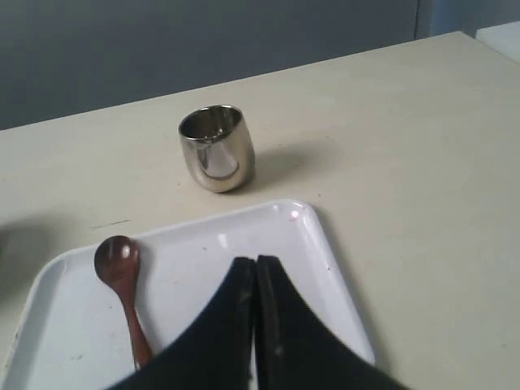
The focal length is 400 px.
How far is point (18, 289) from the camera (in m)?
0.37
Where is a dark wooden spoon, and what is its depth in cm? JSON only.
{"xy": [122, 284], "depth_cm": 34.0}
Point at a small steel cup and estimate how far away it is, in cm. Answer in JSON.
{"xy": [216, 148], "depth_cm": 38.1}
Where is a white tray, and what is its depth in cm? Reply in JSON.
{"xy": [268, 227], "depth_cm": 37.0}
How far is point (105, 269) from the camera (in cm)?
35.4
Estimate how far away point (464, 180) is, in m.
0.37
